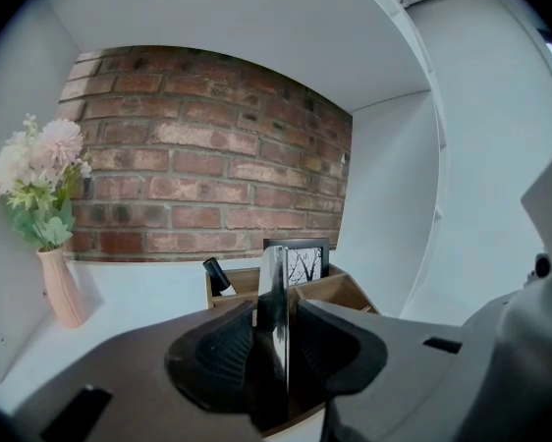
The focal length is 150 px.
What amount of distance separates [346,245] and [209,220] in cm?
36.4

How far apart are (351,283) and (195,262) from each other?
0.902 ft

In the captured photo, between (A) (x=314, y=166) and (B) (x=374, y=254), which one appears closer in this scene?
(B) (x=374, y=254)

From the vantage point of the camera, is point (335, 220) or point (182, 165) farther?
point (335, 220)

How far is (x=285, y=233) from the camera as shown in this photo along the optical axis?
1.399 ft

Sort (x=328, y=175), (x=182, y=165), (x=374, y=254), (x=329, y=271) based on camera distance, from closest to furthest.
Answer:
(x=329, y=271)
(x=182, y=165)
(x=374, y=254)
(x=328, y=175)

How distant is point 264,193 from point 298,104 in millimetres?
285

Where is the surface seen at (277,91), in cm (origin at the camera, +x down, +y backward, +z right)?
(-35.2, -33.5, 0.4)

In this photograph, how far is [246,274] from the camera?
0.616ft

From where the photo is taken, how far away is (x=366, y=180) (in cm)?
34.2

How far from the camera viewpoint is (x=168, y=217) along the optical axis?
0.920 feet

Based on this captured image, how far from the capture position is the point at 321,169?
0.45m

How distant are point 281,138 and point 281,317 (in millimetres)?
402

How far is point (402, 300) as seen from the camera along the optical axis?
0.782 feet

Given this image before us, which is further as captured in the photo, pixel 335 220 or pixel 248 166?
pixel 335 220

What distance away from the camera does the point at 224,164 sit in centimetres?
31.7

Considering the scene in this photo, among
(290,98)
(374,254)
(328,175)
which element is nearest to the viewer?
(374,254)

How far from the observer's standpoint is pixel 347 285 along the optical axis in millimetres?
197

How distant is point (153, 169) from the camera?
0.820 feet

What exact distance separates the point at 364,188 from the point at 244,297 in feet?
1.22

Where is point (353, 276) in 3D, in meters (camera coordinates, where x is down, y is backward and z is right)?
(0.150, -0.363, 0.212)

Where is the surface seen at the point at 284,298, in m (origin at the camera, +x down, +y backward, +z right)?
(0.048, -0.086, 0.005)

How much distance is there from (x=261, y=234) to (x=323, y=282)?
0.23m
